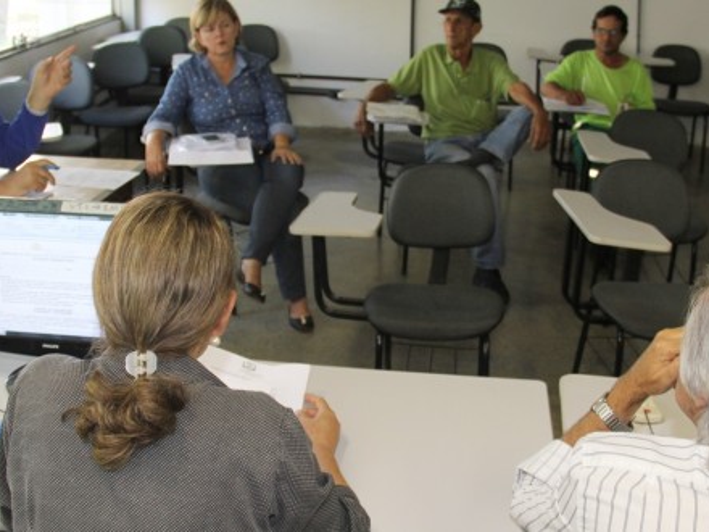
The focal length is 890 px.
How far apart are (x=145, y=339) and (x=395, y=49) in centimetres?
672

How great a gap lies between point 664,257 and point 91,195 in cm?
320

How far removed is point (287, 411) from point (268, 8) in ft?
22.4

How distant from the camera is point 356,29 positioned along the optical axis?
24.8 ft

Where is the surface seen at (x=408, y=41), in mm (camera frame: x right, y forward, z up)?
(454, 7539, 1893)

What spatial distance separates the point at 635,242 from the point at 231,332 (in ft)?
5.78

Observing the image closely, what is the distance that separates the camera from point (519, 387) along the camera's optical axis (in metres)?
1.97

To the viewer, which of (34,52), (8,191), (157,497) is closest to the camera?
(157,497)

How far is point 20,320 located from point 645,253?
3.81 meters

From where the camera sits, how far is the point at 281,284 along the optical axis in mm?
3892

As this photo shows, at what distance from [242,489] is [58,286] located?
35.2 inches

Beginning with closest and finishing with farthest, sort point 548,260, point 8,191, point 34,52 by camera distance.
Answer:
point 8,191
point 548,260
point 34,52

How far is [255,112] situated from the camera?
13.0 ft

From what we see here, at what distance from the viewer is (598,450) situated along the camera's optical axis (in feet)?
4.26

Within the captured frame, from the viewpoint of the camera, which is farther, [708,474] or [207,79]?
[207,79]

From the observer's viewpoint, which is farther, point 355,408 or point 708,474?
point 355,408

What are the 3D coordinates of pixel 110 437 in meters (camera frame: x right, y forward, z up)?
(-0.29, 1.06, -0.20)

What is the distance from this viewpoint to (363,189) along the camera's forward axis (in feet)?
20.0

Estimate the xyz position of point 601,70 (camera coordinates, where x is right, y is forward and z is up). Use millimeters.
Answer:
(1406, 5096, 1113)

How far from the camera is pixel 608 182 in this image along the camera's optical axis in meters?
3.50

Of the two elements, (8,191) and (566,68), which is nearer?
(8,191)

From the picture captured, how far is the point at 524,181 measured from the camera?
6384mm

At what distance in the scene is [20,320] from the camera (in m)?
1.87
